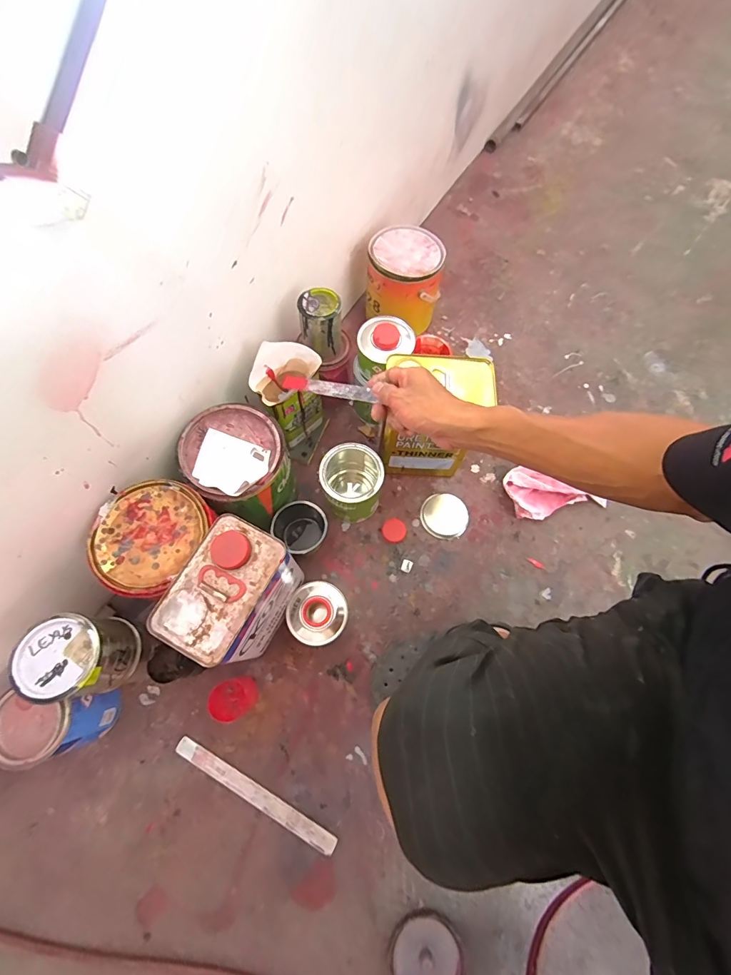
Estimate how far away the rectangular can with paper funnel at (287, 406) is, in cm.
75.0
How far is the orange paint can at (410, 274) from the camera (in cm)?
88.3
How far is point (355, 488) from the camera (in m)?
0.688
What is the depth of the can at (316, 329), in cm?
72.3
